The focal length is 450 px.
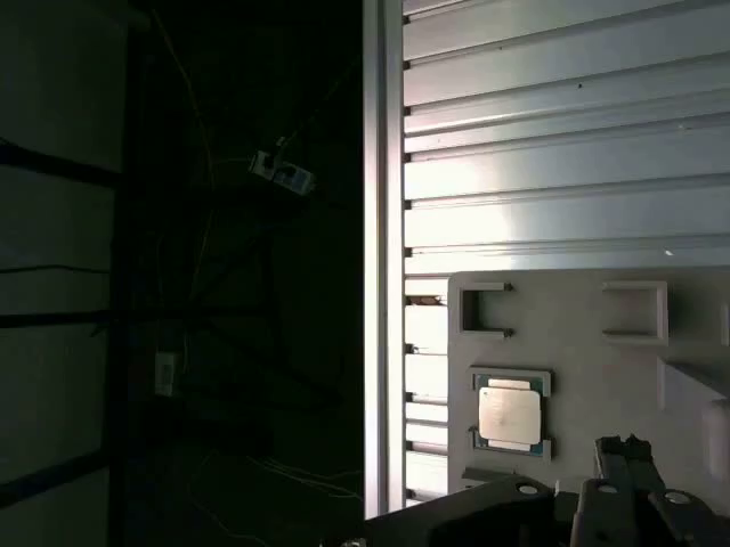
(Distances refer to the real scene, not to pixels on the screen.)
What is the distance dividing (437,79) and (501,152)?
2.98 inches

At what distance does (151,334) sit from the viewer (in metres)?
1.47

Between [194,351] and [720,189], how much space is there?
1.37 m

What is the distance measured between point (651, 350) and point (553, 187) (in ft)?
0.41

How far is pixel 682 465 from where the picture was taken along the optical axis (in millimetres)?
276

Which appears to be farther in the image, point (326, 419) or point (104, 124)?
point (104, 124)

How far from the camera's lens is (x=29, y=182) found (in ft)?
4.21

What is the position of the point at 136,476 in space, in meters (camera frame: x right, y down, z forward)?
(-0.749, 0.644, 1.480)

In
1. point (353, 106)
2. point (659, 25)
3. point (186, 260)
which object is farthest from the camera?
point (186, 260)

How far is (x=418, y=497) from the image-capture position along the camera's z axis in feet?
1.14

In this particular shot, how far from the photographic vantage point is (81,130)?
1.41 metres

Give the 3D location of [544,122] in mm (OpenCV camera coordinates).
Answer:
(127, -112, 315)

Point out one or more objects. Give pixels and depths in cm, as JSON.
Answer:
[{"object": "cpu", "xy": [510, 415], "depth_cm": 30.8}, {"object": "tray", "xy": [572, 332], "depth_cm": 30.6}]

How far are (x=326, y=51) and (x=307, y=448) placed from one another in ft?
3.58

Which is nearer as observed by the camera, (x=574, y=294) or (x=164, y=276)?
(x=574, y=294)

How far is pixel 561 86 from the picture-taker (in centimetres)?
31.0

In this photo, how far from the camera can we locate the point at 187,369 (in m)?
1.41

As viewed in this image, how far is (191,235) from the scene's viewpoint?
1.41 metres
